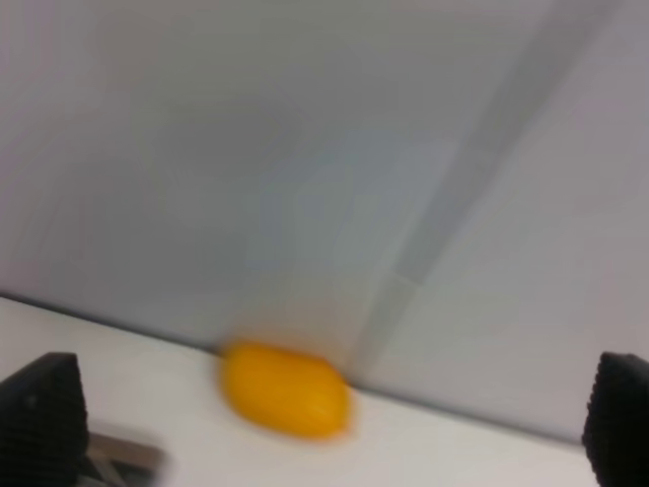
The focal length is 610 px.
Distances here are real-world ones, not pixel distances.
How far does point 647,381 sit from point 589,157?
0.915ft

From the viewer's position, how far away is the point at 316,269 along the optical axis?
451 mm

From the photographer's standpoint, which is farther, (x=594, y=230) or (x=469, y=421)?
(x=469, y=421)

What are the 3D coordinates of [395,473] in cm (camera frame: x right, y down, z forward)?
(6.0, 18.4, 50.1)

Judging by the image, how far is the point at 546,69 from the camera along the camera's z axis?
1.049 feet

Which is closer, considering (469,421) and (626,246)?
(626,246)

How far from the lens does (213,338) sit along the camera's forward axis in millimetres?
537

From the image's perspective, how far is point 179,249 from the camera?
45.8 centimetres

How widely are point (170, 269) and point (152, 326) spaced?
8.6cm

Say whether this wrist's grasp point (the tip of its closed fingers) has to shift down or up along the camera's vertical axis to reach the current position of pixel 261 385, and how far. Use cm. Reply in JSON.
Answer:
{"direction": "down", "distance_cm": 8.0}

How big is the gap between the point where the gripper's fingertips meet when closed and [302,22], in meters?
0.247

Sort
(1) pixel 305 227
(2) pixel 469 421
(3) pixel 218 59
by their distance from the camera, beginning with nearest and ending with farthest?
(3) pixel 218 59
(1) pixel 305 227
(2) pixel 469 421

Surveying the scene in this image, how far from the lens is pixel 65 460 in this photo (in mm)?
110

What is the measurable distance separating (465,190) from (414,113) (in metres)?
0.065

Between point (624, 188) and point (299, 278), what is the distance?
226 mm

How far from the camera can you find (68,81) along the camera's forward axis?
14.30 inches

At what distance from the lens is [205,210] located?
424mm

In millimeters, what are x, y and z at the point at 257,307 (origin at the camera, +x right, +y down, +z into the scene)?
(-53, 49, 496)

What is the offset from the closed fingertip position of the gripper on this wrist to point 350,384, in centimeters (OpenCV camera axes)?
(2.1, 9.3, 43.4)

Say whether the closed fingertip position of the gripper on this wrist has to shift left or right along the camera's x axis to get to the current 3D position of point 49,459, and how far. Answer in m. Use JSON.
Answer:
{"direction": "left", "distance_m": 0.051}

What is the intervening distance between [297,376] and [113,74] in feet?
0.881

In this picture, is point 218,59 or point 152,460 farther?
point 152,460

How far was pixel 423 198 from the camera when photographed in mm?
389

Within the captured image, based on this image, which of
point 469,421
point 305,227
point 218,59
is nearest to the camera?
point 218,59

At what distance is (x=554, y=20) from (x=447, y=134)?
0.080 meters

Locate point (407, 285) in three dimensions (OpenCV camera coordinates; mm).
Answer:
(63, 28, 451)

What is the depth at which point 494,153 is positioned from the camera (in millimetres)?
359
